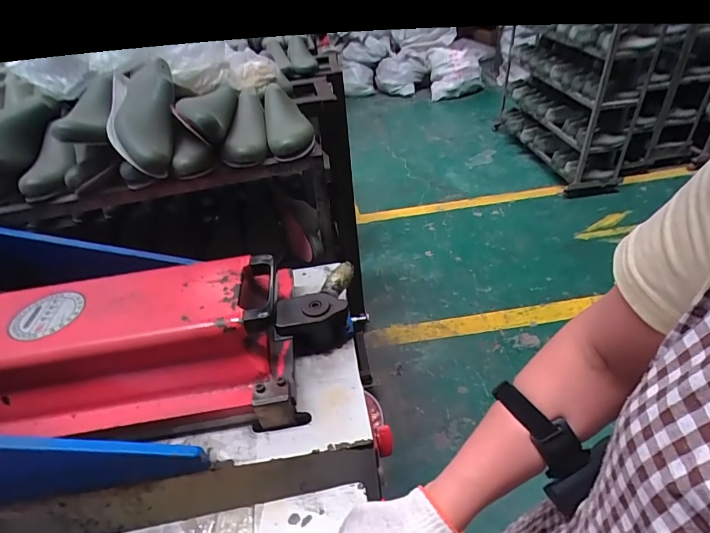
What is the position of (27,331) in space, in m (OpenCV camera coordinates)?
(-0.458, 0.090, 0.592)

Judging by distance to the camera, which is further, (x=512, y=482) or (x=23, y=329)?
(x=23, y=329)

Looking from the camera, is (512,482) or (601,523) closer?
(601,523)

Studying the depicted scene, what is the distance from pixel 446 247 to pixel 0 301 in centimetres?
204.1

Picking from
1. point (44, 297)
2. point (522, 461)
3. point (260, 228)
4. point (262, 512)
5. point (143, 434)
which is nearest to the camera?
point (522, 461)

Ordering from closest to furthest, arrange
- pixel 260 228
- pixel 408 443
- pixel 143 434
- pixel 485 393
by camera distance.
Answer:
pixel 143 434, pixel 260 228, pixel 408 443, pixel 485 393

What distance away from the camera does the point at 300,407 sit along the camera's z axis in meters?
0.60

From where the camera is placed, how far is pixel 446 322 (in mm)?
1921

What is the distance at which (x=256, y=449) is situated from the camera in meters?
0.56

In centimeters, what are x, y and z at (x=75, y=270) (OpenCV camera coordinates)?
(-53.5, 0.7, 81.3)

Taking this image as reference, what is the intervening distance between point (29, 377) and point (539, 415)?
62.7 centimetres

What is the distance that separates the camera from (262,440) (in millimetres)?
569

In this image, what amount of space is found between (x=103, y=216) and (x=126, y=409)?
2.328 ft

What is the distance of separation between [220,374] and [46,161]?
0.58m

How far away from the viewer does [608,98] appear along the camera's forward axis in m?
2.34

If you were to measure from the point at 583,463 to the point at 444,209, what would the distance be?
247.7 centimetres

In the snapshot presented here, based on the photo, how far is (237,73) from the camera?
0.93 metres

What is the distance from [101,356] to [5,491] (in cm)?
18.4

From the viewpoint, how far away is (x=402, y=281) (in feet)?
7.28

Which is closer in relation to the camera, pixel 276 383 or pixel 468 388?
pixel 276 383

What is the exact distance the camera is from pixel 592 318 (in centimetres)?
39.5

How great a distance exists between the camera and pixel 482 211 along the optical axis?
8.801 ft

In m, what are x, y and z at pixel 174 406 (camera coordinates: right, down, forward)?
(-0.245, 0.190, 0.576)
